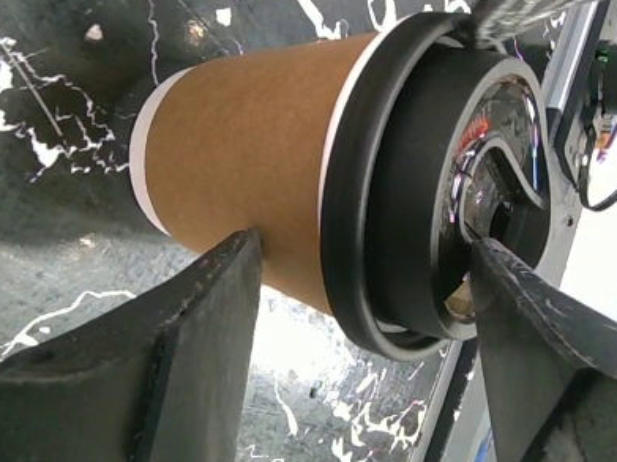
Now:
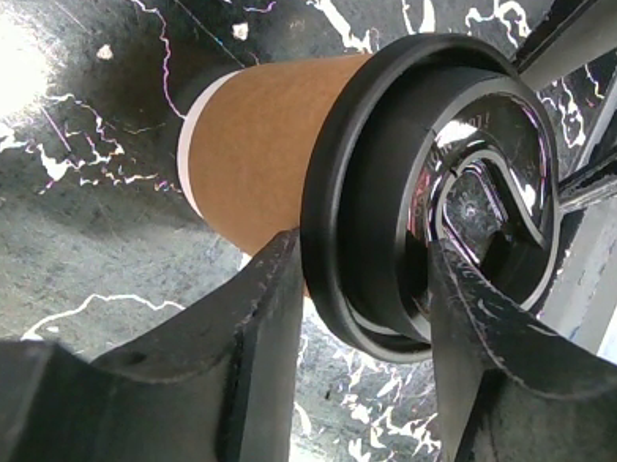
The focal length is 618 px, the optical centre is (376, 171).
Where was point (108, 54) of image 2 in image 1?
[98, 34]
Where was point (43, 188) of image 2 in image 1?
[34, 175]
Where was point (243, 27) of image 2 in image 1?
[226, 13]
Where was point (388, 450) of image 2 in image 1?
[368, 447]
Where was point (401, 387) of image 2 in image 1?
[377, 382]
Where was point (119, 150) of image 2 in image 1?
[110, 136]
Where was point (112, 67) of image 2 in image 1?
[102, 48]
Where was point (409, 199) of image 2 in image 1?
moved
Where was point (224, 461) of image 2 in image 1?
on the gripper
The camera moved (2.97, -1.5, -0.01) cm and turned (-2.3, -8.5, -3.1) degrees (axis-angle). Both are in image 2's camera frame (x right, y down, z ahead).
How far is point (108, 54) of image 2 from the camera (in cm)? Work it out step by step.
In image 1: (98, 34)
Lens distortion: small
With the camera's turn undone = (98, 34) rotated by (2.3, 8.5, 3.1) degrees = (208, 4)
Shift in x = 208 − 108 = 100 px
Pixels from centre = 208 − 376 = -168 px
Depth = (focal length × move right − pixels from centre × move ahead) / shift = (618 × 2.97 − (-168) × (-0.01)) / 100 = (1835.46 − 1.68) / 100 = 1833.78 / 100 = 18.3 cm
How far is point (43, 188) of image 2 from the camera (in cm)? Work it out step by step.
In image 1: (34, 175)
Lens distortion: small
With the camera's turn undone = (34, 175) rotated by (2.3, 8.5, 3.1) degrees = (146, 136)
Shift in x = 146 − 43 = 103 px
Pixels from centre = 146 − 376 = -230 px
Depth = (focal length × move right − pixels from centre × move ahead) / shift = (618 × 2.97 − (-230) × (-0.01)) / 103 = (1835.46 − 2.3) / 103 = 1833.16 / 103 = 17.8 cm
